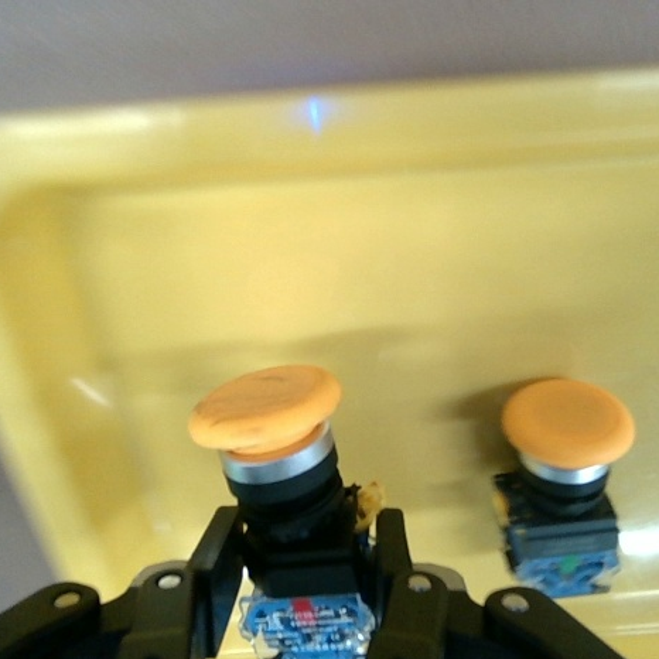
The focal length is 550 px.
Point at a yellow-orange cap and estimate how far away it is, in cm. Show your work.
Location: (566, 423)
Opposite edges: (502, 424), (634, 424)
Size in pixels = 634 - 502 = 132 px
Real size ≈ 4.1 cm
Depth = focal length · real size / size in pixels = 550 · 4.1 / 132 = 17.1 cm
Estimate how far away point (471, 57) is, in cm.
14.7
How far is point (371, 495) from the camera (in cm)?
16.2
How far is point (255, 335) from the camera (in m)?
0.185
